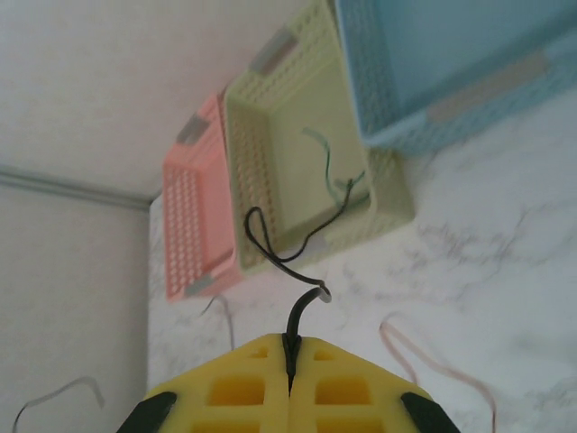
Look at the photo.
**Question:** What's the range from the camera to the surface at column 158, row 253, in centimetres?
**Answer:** 84.3cm

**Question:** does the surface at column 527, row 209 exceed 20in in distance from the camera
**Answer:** No

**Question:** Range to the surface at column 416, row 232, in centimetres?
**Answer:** 35.9cm

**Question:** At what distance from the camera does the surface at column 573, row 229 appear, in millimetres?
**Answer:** 263mm

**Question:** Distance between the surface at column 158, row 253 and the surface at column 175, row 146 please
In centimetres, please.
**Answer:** 30.1cm

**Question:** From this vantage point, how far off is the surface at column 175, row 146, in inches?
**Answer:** 26.0in

